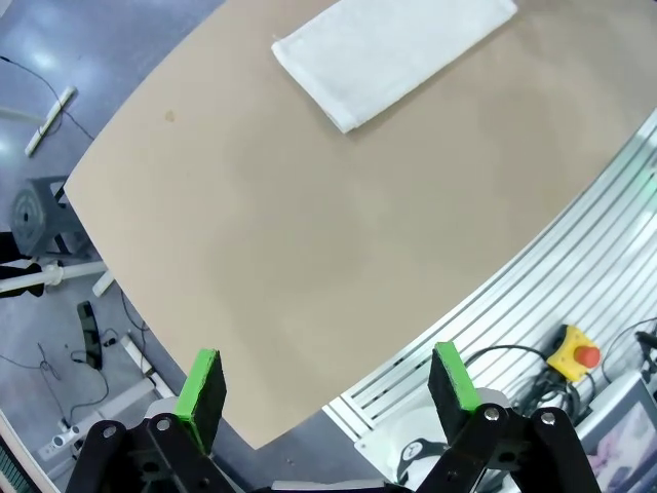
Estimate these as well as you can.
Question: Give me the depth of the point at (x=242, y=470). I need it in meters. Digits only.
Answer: 1.591

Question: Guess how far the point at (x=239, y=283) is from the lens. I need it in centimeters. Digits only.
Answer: 53.4

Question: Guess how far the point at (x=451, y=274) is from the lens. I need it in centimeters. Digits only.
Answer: 48.7

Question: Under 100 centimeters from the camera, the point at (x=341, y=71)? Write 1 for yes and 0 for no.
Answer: 1

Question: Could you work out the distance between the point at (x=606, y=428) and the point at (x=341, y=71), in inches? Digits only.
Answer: 31.7

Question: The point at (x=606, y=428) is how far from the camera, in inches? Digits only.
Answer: 20.8

